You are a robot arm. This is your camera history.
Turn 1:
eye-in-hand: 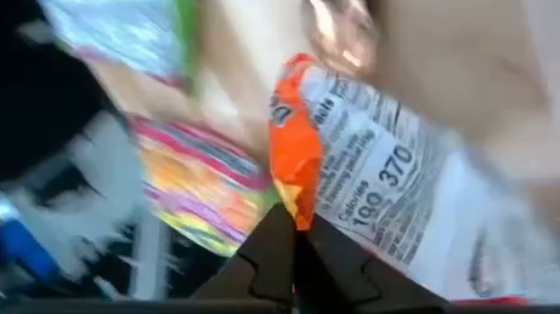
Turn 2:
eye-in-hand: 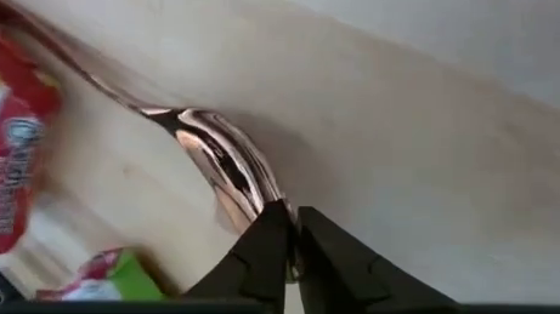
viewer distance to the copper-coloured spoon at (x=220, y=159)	12.2 cm.
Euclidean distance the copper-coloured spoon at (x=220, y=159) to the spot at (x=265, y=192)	1.7 cm.
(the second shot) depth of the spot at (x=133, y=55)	14.1 cm.
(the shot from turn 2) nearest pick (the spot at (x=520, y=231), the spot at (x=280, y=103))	The spot at (x=520, y=231).
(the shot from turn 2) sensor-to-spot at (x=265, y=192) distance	11.9 cm.
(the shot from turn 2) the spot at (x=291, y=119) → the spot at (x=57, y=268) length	24.1 cm.
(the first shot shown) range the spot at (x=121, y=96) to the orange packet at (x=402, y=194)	29.8 cm.
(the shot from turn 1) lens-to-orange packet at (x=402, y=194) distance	11.3 cm.
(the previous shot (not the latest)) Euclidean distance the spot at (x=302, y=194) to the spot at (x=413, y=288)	3.3 cm.
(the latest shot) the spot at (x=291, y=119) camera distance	11.6 cm.
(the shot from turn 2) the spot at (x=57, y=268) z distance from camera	27.1 cm.
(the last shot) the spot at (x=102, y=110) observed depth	16.5 cm.
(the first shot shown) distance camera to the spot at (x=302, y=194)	9.0 cm.
